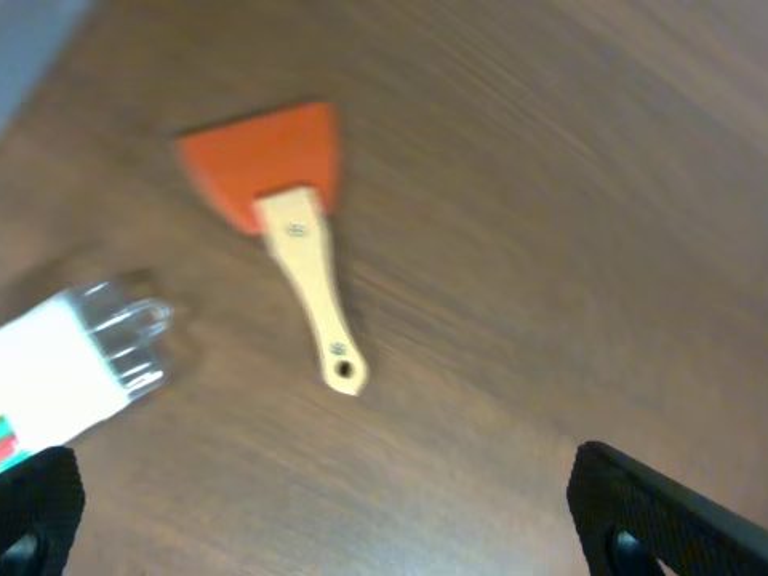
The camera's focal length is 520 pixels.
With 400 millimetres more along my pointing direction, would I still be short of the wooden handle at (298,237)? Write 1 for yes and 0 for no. 0
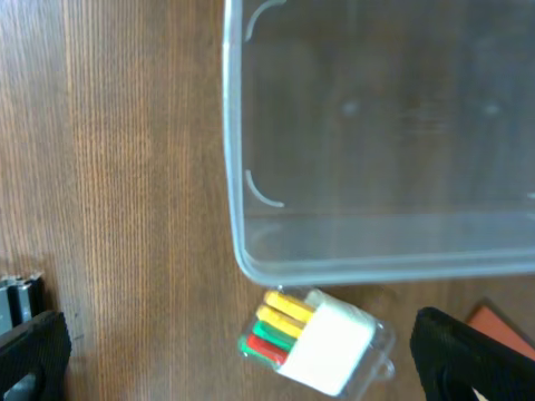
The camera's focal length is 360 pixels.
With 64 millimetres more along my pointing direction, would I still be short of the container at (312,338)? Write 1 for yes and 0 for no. 1
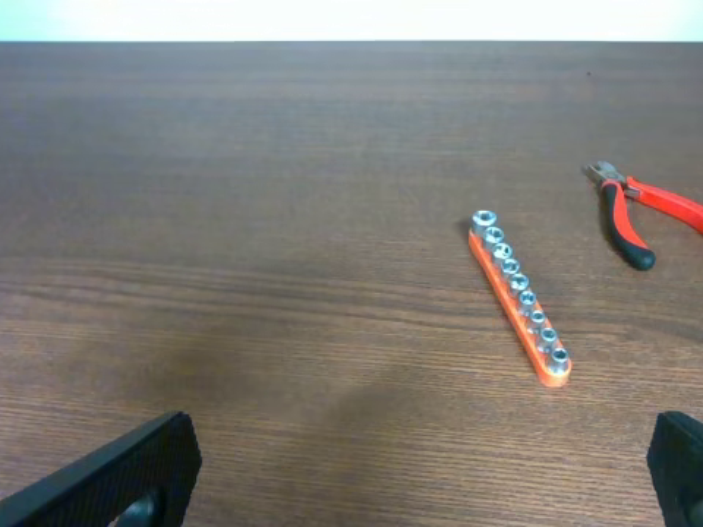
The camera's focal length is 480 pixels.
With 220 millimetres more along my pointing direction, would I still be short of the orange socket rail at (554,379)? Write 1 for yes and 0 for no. 0
